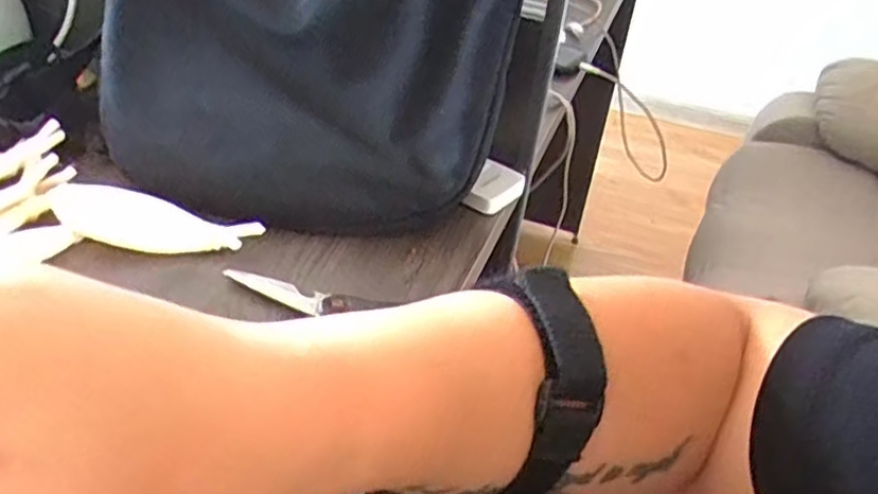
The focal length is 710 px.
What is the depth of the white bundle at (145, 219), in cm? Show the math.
Edges: (50, 200), (240, 247)
True size: about 13.7 cm
Size in the image = sqrt((240 - 50)^2 + (247 - 200)^2) = 196 px
Distance from the camera = focal length * true size / size in the image = 710 * 13.7 / 196 = 49.6 cm
